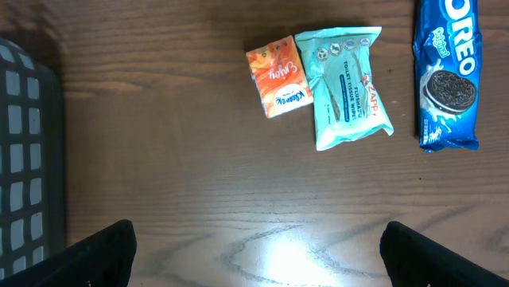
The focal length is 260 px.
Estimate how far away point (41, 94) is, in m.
0.278
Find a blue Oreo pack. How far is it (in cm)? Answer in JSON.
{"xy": [448, 44], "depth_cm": 26.3}
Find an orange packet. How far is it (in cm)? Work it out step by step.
Position in the image: (278, 75)
Opposite edges: (268, 44), (290, 109)
Size in pixels = √((290 - 268)² + (109 - 44)²) = 69 px
Actual size ≈ 7.4 cm
Depth = focal length · actual size / size in pixels = 260 · 7.4 / 69 = 27.9 cm
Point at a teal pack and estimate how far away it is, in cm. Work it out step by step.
Position in the image: (351, 115)
Opposite edges: (337, 28), (358, 139)
Size in pixels = √((358 - 337)² + (139 - 28)²) = 113 px
Actual size ≈ 11.8 cm
Depth = focal length · actual size / size in pixels = 260 · 11.8 / 113 = 27.2 cm
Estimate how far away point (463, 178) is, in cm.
29.2
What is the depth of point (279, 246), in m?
0.307
